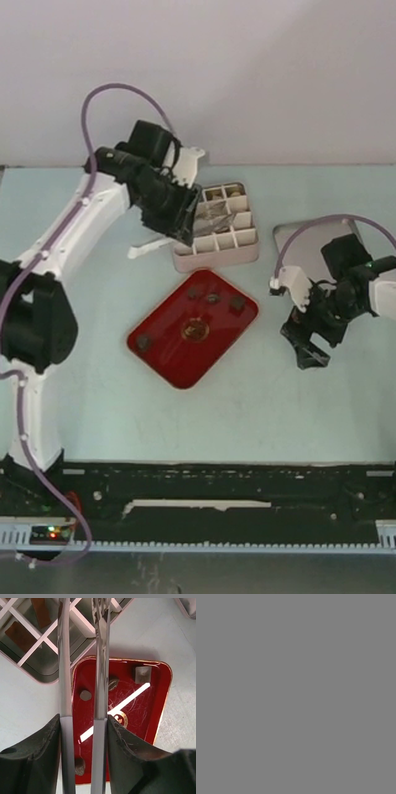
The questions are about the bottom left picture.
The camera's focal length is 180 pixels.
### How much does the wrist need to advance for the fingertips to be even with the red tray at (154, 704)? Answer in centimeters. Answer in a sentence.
Ignoring sideways offset, the red tray at (154, 704) is ahead of the fingertips along the gripper's axis by 11.2 cm.

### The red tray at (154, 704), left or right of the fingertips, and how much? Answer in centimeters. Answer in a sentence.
The off-center distance of the red tray at (154, 704) from the gripper centerline is 12.6 cm to the right.

